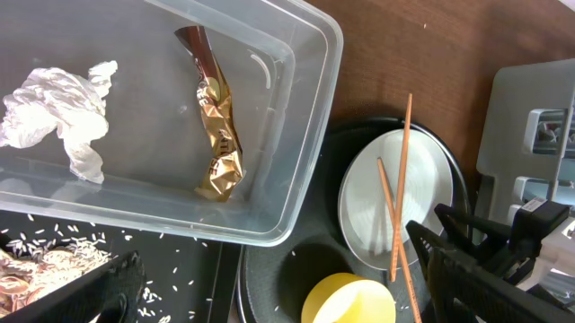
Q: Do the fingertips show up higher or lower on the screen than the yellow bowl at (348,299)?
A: In the image, the fingertips appear higher than the yellow bowl at (348,299).
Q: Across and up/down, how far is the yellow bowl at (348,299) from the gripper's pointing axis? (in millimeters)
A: The in-plane displacement from the gripper axis to the yellow bowl at (348,299) amounts to 80 mm to the right and 259 mm down.
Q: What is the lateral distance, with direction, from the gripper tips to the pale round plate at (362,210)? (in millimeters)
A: From here, 97 mm to the right.
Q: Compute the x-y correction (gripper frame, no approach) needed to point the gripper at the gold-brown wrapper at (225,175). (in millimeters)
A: You'd move 59 mm to the left and 61 mm down.
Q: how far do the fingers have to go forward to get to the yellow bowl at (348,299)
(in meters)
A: Around 0.194 m to go.
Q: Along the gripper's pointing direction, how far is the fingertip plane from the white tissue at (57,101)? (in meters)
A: 0.137 m along the approach axis.
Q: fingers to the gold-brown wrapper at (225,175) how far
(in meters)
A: About 0.192 m.
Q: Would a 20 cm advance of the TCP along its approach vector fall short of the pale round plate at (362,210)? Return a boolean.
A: True
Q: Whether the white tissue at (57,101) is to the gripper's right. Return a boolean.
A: False
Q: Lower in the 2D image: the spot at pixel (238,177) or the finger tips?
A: In the 2D image, the finger tips appear lower than the spot at pixel (238,177).
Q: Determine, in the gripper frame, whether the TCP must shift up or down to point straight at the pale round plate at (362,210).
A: In gripper coordinates, the vertical direction toward the pale round plate at (362,210) is down.
